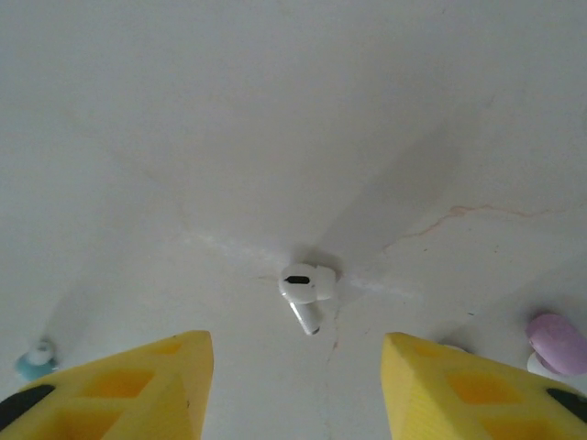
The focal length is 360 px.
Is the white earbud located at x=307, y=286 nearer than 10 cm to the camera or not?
No
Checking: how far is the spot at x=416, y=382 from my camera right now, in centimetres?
6.9 cm, roughly.
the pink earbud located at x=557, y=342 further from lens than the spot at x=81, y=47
No
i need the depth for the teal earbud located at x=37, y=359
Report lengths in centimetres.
20.6 cm or so.
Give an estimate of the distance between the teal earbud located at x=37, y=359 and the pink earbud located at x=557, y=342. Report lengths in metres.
Roughly 0.254 m.
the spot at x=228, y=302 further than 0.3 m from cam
No
